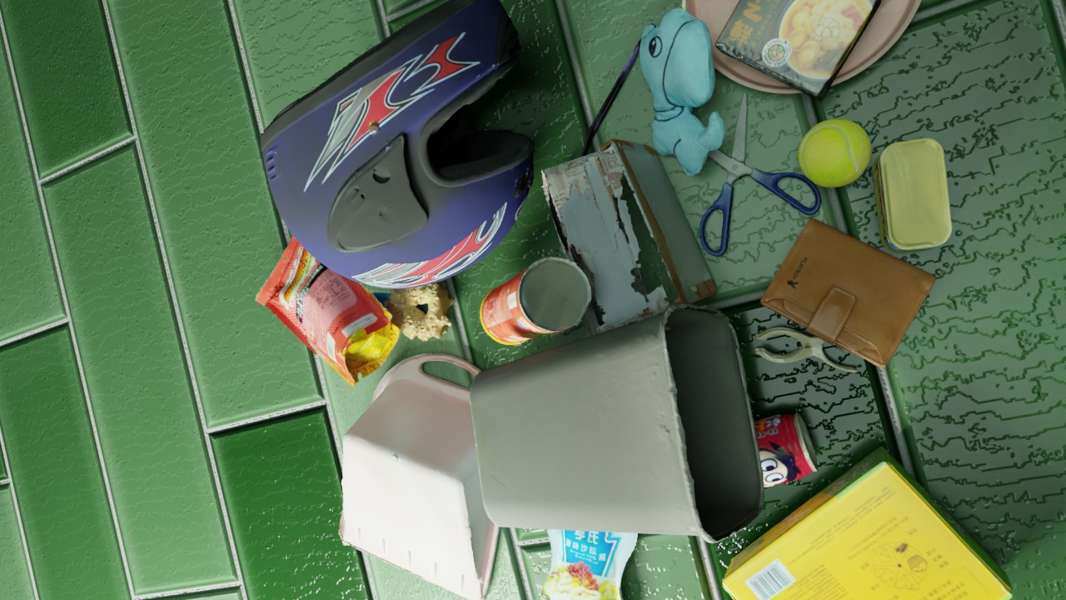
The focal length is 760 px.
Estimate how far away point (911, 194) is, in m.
0.677
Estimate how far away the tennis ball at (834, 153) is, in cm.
73.7
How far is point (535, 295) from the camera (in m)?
0.750
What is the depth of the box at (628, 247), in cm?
78.0
